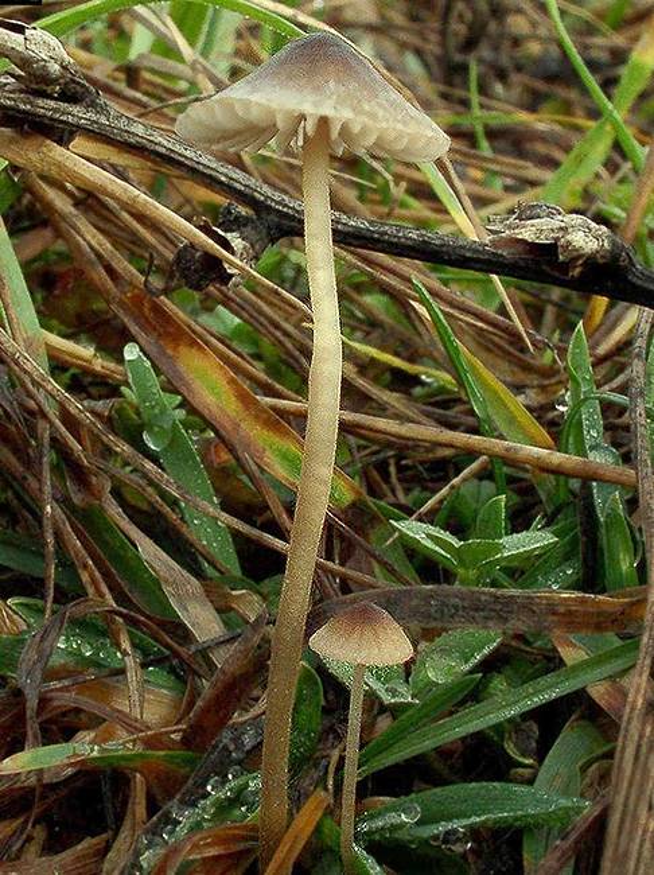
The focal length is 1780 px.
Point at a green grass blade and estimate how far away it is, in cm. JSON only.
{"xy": [499, 707], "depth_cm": 16.7}
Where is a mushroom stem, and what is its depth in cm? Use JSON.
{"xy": [307, 490], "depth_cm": 14.7}
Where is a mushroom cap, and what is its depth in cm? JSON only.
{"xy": [315, 98], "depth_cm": 13.8}
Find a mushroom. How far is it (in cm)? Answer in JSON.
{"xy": [311, 121], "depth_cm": 14.3}
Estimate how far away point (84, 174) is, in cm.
18.3
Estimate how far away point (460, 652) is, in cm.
16.8
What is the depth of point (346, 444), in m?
0.20
